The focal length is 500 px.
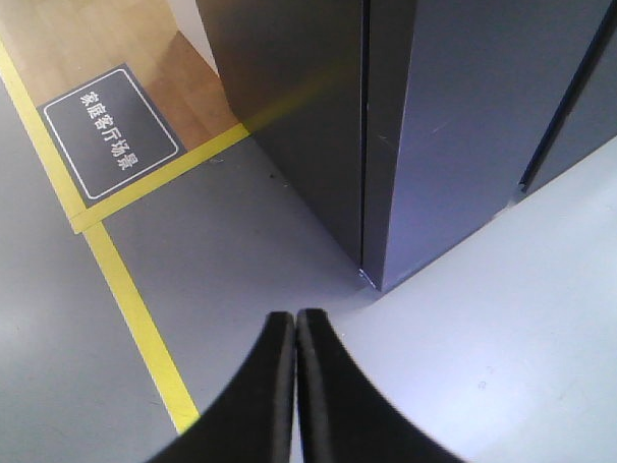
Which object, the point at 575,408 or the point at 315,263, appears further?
the point at 315,263

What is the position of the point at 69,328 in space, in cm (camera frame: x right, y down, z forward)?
(-56.0, 22.6, 118.3)

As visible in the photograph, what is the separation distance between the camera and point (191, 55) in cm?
152.4

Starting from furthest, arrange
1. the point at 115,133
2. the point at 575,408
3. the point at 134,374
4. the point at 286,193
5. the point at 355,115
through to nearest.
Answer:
1. the point at 115,133
2. the point at 286,193
3. the point at 134,374
4. the point at 575,408
5. the point at 355,115

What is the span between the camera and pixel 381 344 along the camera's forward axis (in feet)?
3.550

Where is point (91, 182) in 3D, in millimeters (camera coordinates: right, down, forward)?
(-595, -134, 1359)

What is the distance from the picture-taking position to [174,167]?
1352 mm

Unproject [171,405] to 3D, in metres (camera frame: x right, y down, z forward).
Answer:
(-0.290, 0.368, 1.082)

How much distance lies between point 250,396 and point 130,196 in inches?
52.67

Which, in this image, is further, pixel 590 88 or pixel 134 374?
pixel 134 374

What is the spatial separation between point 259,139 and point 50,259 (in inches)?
24.06

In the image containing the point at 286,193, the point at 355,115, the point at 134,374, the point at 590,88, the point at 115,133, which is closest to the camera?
the point at 355,115

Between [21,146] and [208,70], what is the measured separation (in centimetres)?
58.6

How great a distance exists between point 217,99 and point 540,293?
3.204ft

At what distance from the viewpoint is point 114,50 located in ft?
5.164

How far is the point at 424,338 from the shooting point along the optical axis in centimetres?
107.8

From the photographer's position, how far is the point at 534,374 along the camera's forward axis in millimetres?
1025

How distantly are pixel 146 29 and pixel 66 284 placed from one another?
875mm

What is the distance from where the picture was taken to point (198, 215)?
4.207 ft

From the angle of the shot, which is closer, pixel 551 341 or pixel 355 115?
pixel 355 115

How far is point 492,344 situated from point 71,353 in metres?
0.923

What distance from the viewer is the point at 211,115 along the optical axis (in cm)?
141.3

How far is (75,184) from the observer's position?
136.0cm
